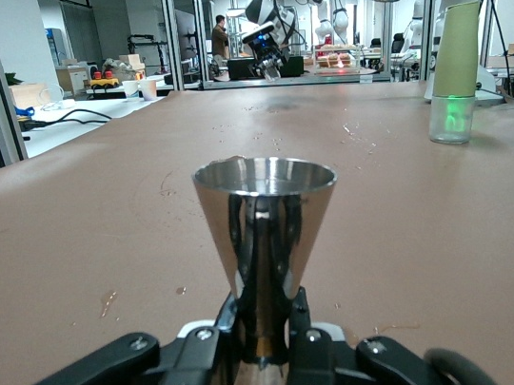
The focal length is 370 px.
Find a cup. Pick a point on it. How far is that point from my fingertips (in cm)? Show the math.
Where the fingertips would meet: at (267, 320), depth ≈ 16.4 cm
Cup: at (451, 119), depth ≈ 65.7 cm
Forward = object depth - fingertip depth = 65.7 - 16.4 = 49.3 cm
Right of the fingertips ≈ 29.9 cm
Down from the fingertips ≈ -17.2 cm
Total distance = sqrt(forward^2 + right^2 + down^2) = sqrt(49.3^2 + 29.9^2 + (-17.2)^2) = 60.2 cm
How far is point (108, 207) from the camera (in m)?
0.452
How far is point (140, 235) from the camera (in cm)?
37.9
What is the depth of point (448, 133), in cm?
66.5
